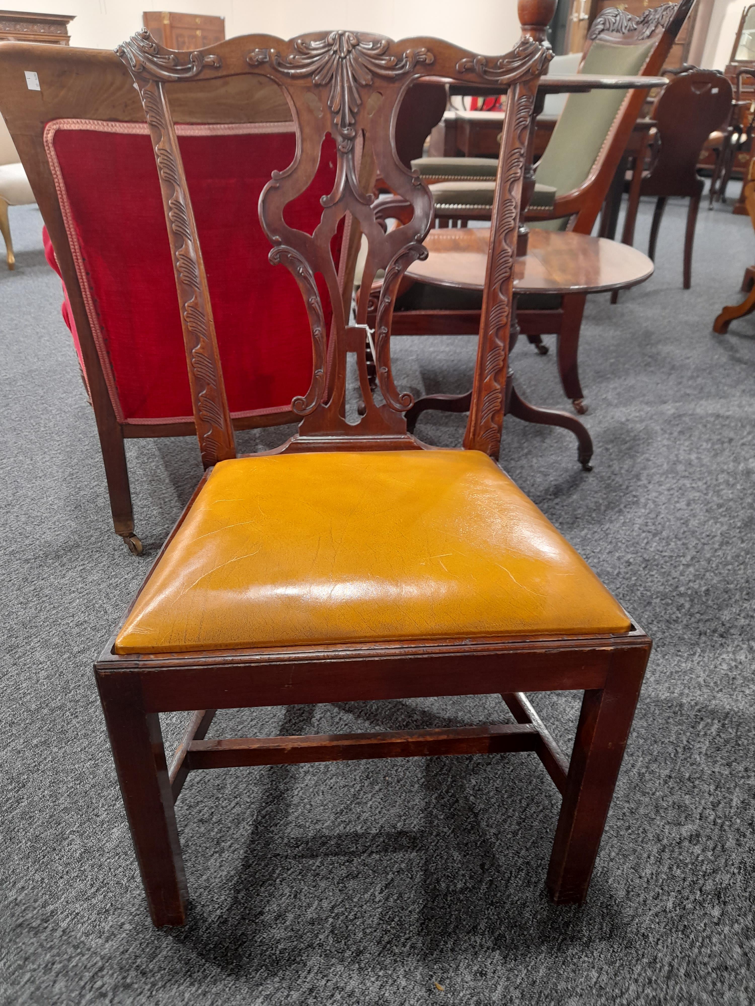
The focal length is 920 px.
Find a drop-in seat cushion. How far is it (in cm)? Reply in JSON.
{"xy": [365, 559], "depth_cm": 94.2}
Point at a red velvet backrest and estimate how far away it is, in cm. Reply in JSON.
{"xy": [145, 262], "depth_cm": 151.3}
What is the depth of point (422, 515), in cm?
101.6
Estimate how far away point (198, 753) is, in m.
1.07
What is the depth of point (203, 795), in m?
1.20
